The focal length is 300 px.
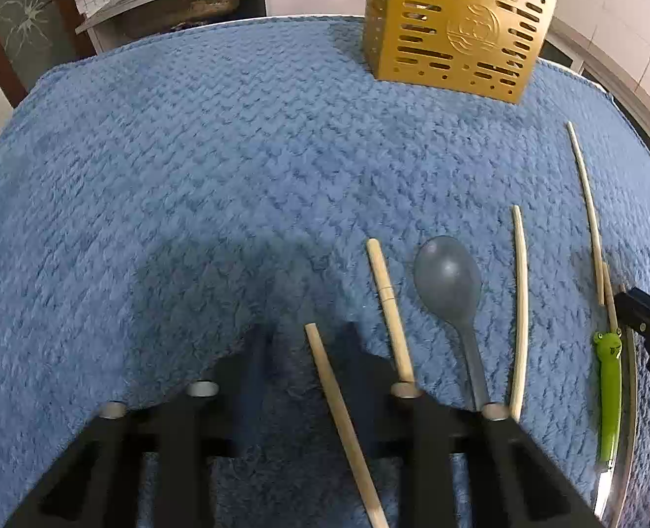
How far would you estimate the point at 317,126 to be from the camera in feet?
0.600

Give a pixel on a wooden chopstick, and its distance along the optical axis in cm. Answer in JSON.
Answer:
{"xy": [342, 428], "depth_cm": 10.7}

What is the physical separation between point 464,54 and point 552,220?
0.149m

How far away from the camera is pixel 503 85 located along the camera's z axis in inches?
8.26

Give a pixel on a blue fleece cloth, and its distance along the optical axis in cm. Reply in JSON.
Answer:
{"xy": [156, 191], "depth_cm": 15.7}

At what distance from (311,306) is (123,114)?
228mm

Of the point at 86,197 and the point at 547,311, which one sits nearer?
the point at 547,311

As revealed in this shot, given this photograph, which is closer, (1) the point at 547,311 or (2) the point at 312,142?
(1) the point at 547,311

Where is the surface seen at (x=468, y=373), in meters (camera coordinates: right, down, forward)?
(0.064, 0.048, 0.118)

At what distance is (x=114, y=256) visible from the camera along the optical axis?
13.6 centimetres

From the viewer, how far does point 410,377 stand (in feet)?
0.379

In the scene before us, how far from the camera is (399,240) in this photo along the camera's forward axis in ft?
0.482

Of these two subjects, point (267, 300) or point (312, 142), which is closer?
point (267, 300)

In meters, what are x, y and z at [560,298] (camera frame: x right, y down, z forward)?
(0.138, 0.020, 0.137)

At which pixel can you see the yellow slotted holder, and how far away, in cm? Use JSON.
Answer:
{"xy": [455, 29], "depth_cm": 16.8}

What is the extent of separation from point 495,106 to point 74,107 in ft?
1.392

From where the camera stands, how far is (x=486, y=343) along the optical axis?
0.125m

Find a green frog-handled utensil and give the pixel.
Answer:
(608, 388)

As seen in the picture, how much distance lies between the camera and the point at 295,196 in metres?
0.156

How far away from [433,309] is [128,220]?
16.8 cm

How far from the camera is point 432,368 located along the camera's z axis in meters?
0.120

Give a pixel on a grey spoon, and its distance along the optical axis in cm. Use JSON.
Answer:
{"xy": [449, 279], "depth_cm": 12.7}
